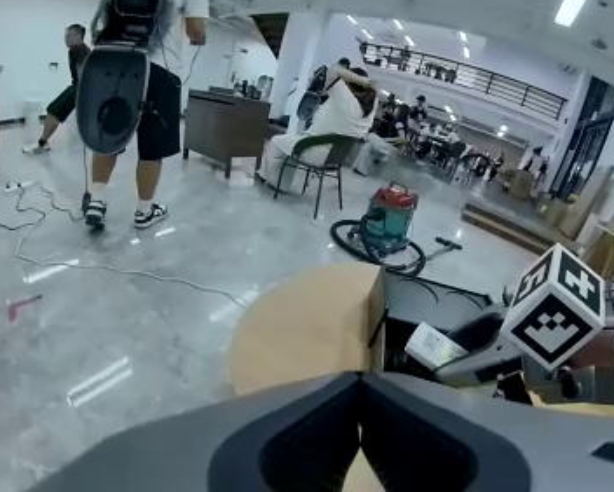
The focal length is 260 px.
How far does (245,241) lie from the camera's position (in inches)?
60.57

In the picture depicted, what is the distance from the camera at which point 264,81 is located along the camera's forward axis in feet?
18.558

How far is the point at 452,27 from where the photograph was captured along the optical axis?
110.50 inches

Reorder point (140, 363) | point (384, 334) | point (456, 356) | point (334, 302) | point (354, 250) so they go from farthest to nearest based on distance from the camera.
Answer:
point (354, 250), point (140, 363), point (334, 302), point (384, 334), point (456, 356)

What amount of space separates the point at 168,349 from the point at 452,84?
7141 millimetres

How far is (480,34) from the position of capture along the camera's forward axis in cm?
261.3

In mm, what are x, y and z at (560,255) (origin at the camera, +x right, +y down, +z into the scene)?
(226, 9, 171)

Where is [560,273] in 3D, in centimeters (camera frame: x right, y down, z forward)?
(20.9, 2.3, 15.8)

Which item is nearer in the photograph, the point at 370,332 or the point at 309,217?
the point at 370,332

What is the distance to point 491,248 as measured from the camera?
2.335m

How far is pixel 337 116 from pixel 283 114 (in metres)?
3.760

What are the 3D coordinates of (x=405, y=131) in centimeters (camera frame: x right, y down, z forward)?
(139.9, -169.3, 348.5)

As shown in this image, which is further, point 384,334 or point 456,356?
point 384,334

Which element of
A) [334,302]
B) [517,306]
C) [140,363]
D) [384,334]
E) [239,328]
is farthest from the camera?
[140,363]

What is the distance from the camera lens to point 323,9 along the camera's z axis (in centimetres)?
374.5

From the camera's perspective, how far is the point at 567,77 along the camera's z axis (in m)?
3.755

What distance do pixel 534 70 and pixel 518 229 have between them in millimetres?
4795

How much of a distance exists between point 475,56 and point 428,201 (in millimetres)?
4590

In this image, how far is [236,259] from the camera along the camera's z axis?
1.375 meters

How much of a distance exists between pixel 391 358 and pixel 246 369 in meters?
0.211

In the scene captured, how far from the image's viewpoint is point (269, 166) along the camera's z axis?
2275mm

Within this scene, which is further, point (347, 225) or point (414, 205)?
point (347, 225)

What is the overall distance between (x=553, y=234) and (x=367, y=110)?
10.986 feet
